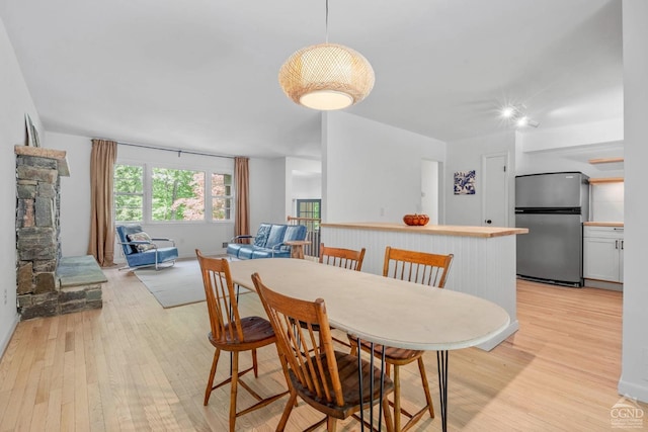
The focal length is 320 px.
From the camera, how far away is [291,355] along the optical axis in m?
1.15

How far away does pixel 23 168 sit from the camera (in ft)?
10.0

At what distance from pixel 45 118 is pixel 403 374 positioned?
5958 mm

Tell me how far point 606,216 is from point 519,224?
1204 millimetres

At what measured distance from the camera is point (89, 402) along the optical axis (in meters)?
1.81

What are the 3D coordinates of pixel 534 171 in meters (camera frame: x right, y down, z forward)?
(3.57, -0.76, 5.39)

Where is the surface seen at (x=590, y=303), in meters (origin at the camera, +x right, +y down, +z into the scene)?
(3.16, 1.03, 3.76)

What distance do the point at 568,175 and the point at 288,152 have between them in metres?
5.25

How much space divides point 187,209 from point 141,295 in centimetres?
355

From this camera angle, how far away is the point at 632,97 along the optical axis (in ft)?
6.12

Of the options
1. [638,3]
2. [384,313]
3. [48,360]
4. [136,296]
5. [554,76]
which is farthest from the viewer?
[136,296]

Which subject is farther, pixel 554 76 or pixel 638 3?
pixel 554 76

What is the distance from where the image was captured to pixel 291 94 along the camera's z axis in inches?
66.1

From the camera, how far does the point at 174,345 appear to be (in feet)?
8.36

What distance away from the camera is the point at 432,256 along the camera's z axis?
1883 mm

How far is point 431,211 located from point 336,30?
5017mm

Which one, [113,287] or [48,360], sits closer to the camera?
[48,360]

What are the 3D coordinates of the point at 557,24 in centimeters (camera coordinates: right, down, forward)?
(167, -137, 227)

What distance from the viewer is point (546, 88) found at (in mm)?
3410

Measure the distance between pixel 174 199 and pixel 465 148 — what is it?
6.09 m

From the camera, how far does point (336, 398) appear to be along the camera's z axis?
1.09 meters

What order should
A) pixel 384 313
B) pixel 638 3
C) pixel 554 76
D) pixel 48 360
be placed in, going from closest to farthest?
pixel 384 313 < pixel 638 3 < pixel 48 360 < pixel 554 76
